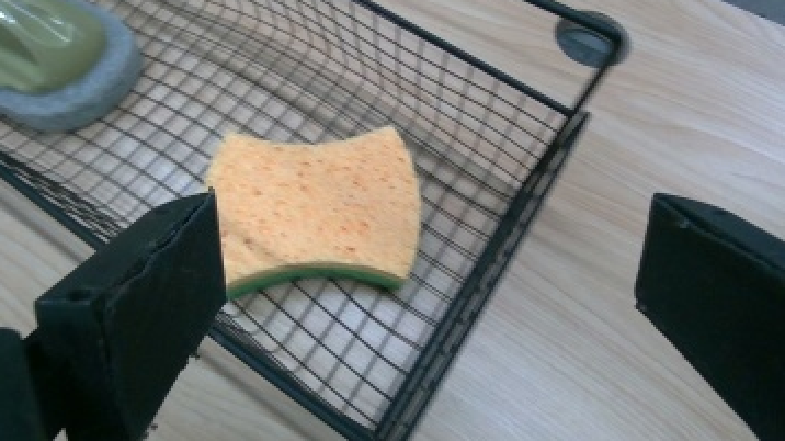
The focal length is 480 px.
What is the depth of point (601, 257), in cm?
24.1
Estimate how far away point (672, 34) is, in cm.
31.3
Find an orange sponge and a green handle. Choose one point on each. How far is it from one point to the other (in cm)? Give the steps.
Orange sponge: pixel (314, 207), depth ≈ 21.5 cm
Green handle: pixel (5, 34), depth ≈ 23.9 cm
Gap across the image ≈ 18.2 cm
Depth gap = 23.9 - 21.5 = 2.4 cm
Straight-line distance = sqrt(gap across the image^2 + depth gap^2) = sqrt(18.2^2 + 2.4^2) = 18.4 cm
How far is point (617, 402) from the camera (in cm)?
21.0
